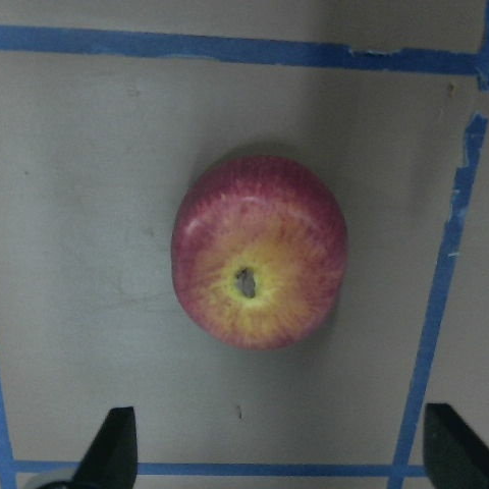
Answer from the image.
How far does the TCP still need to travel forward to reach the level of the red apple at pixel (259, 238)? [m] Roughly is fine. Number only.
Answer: 0.02
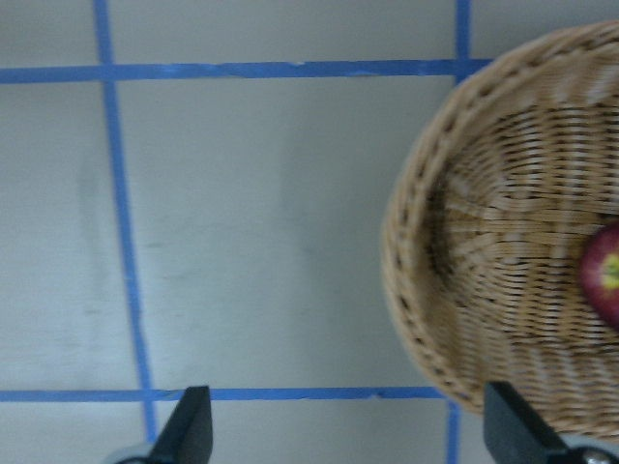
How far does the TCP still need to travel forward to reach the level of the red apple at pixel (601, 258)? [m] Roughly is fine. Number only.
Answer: 0.14
